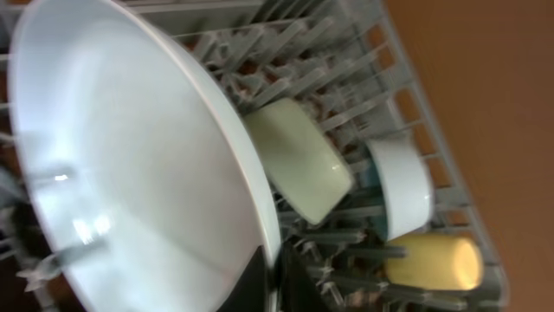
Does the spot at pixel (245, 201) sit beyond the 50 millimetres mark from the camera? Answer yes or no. Yes.
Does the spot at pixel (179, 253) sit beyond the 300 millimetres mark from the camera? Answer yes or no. No.
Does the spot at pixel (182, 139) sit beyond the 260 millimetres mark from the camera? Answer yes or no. No.
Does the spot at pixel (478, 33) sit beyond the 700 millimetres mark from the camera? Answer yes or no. No.
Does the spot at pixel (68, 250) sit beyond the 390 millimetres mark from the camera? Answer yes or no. No.
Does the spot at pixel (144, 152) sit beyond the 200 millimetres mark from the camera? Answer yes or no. No.
